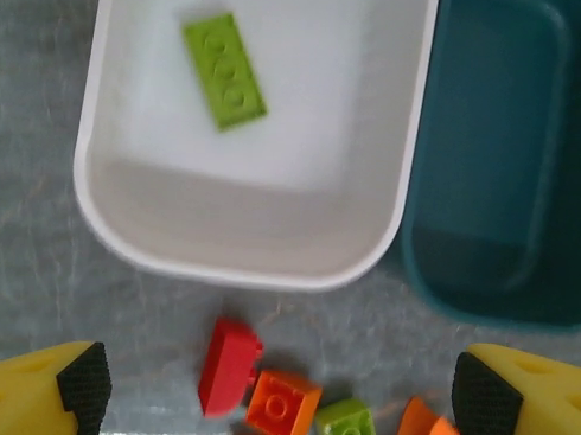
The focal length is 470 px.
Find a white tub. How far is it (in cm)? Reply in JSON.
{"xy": [287, 199], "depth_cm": 29.1}
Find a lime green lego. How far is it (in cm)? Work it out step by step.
Pixel: (214, 39)
Edges: (206, 20), (243, 122)
Apparent size = √((243 - 206)² + (122 - 20)²) = 109 px
Real size ≈ 6.1 cm
Depth = focal length × real size / apparent size = 470 × 6.1 / 109 = 26.3 cm
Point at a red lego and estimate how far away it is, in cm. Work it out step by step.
Pixel: (235, 350)
Edges: (218, 415), (243, 323)
Apparent size = √((243 - 218)² + (415 - 323)²) = 95 px
Real size ≈ 5.1 cm
Depth = focal length × real size / apparent size = 470 × 5.1 / 95 = 25.2 cm
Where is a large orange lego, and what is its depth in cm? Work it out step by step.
Pixel: (285, 398)
Edges: (252, 397), (313, 418)
Apparent size = √((313 - 252)² + (418 - 397)²) = 65 px
Real size ≈ 4.0 cm
Depth = focal length × real size / apparent size = 470 × 4.0 / 65 = 28.9 cm
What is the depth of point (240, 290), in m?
0.287
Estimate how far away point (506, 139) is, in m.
0.337
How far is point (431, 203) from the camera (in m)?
0.320
